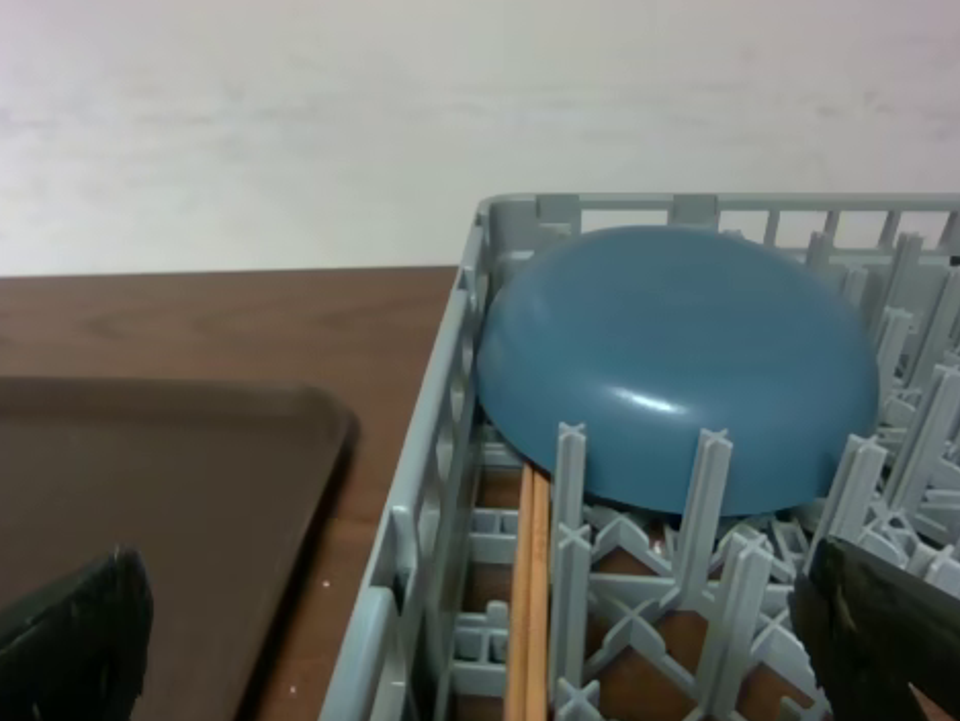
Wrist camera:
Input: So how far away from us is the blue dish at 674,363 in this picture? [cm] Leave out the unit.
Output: 27.6
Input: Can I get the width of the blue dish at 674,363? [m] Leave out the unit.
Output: 0.180
